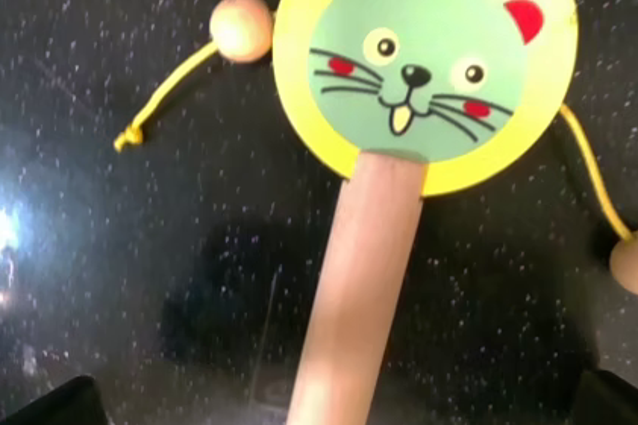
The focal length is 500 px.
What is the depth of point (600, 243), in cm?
9.3
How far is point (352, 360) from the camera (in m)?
0.087
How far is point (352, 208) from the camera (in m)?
0.083
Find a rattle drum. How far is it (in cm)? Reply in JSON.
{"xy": [408, 97], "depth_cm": 8.1}
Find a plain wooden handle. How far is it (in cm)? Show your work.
Position in the image: (346, 310)
Edge pixels: (314, 303), (392, 322)
Span in the image = sqrt((392 - 314)^2 + (322 - 303)^2) = 80 px
Real span ≈ 1.4 cm
Depth = focal length * real span / span in the image = 500 * 1.4 / 80 = 8.8 cm
